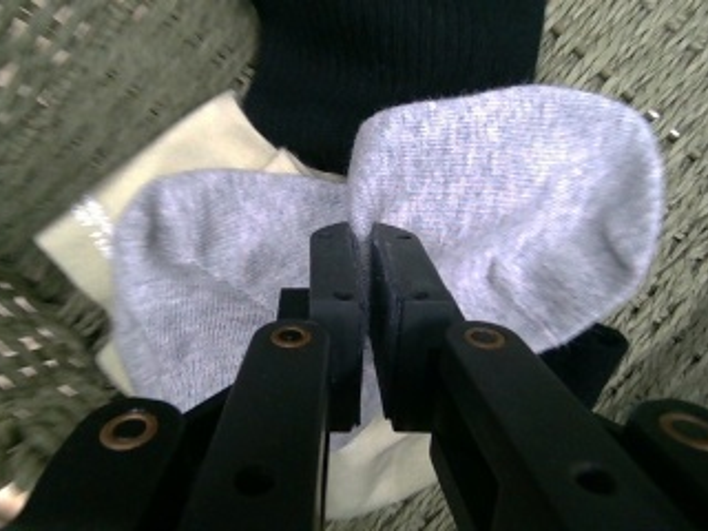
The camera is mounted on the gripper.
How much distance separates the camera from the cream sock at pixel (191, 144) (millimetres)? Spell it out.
One hundred forty-seven millimetres
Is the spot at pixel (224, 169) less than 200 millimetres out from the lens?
Yes
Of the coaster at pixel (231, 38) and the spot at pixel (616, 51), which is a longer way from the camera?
Coaster not found
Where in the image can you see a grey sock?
(523, 198)
